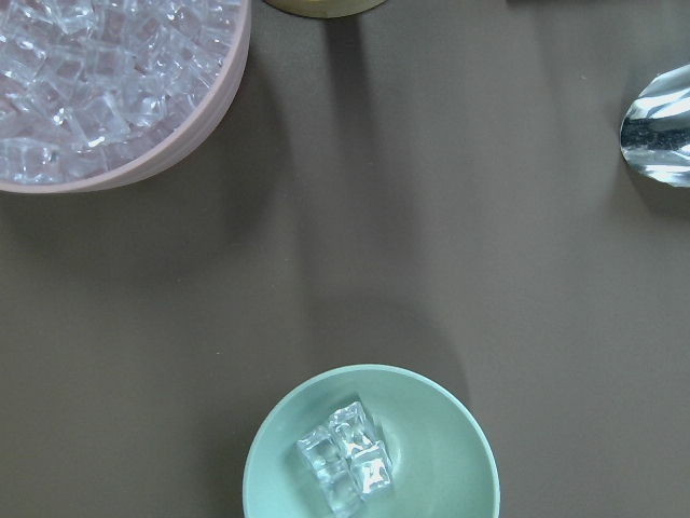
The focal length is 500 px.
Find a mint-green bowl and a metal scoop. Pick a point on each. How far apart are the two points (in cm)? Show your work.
Mint-green bowl: at (431, 432), depth ≈ 30.8 cm
Metal scoop: at (661, 113), depth ≈ 30.8 cm
Gap in the image plane ≈ 24.3 cm
Depth gap = 30.8 − 30.8 = 0.0 cm
Total distance = √(gap in the image plane² + depth gap²) = √(24.3² + 0.0²) = 24.3 cm
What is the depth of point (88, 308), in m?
0.33
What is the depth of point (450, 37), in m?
0.33
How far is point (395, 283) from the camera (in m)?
0.32
